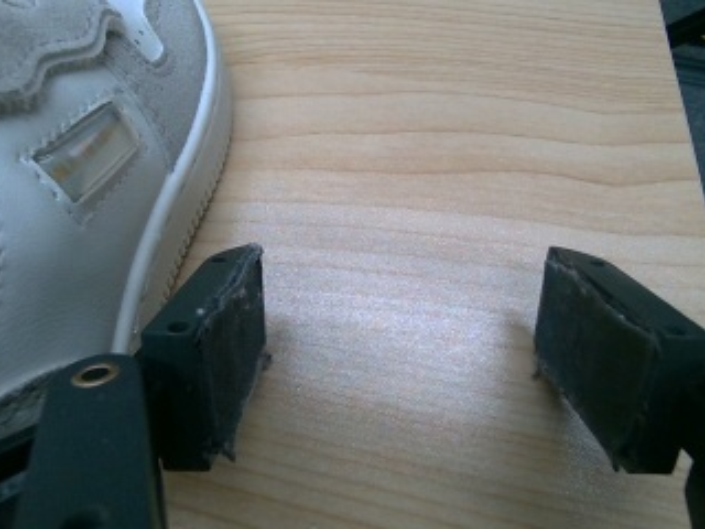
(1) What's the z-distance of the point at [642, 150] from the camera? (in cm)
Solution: 13.1 centimetres
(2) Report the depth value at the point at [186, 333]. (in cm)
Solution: 6.4 centimetres
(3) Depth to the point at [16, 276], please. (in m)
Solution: 0.065 metres
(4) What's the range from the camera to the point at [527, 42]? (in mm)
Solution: 153 millimetres
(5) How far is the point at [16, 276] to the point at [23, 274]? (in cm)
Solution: 0.1 centimetres
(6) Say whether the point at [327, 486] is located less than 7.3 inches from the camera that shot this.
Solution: Yes
